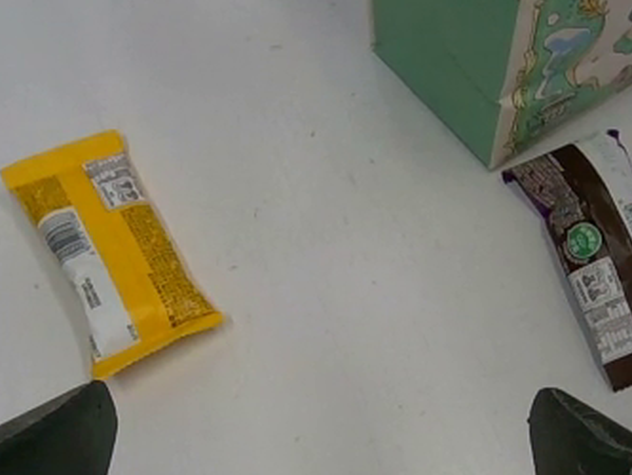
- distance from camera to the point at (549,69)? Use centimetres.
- The point at (549,69) sits about 33.6 centimetres away.
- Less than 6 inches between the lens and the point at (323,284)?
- no
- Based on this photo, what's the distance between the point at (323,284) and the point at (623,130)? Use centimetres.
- About 18.3 centimetres apart.
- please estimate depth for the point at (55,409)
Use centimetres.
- I'd say 12.5 centimetres.
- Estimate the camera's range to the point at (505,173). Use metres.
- 0.388 metres or so.
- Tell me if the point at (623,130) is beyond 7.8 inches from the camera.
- yes
